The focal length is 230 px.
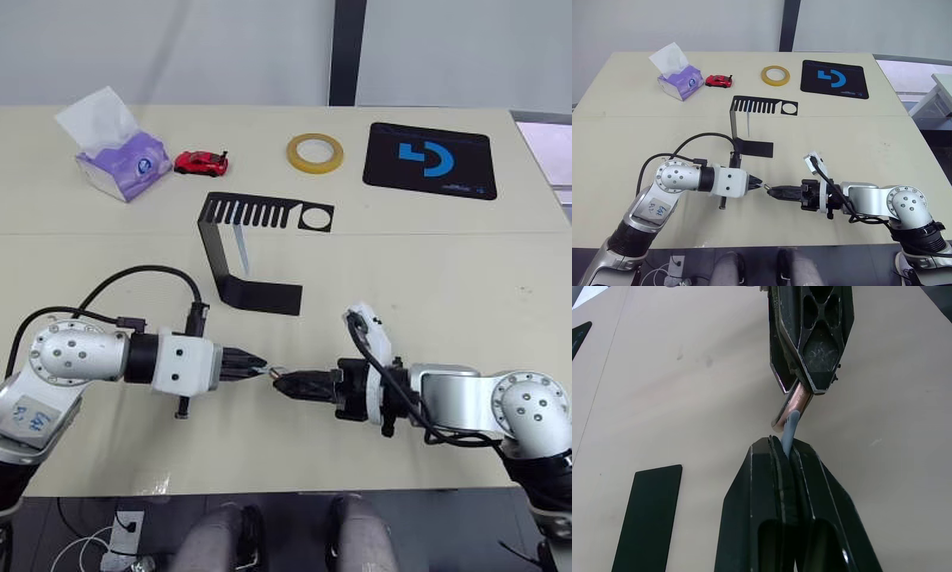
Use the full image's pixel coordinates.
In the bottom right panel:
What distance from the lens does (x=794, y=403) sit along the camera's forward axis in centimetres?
9.0

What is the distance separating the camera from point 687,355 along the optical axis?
314 mm

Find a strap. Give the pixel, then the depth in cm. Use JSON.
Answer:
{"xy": [790, 425], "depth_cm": 8.4}

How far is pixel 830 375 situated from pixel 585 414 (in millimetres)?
406

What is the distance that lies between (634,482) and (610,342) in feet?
1.12

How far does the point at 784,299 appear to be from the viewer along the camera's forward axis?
79 millimetres

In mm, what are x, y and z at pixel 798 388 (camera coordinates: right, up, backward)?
(15, 15, -89)

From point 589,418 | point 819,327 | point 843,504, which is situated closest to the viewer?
point 843,504

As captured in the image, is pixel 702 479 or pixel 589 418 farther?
pixel 589 418

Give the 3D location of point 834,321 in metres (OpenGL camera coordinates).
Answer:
(0.027, 0.039, -0.083)

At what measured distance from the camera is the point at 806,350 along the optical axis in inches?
3.20

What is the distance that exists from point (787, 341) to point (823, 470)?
46mm

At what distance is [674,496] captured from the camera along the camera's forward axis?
21.0cm

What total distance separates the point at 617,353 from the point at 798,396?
43.9cm

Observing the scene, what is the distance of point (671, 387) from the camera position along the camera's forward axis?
0.968ft

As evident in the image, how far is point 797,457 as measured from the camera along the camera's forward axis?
7.4 cm

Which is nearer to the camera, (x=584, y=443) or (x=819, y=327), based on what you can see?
(x=819, y=327)

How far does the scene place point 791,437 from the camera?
0.08m
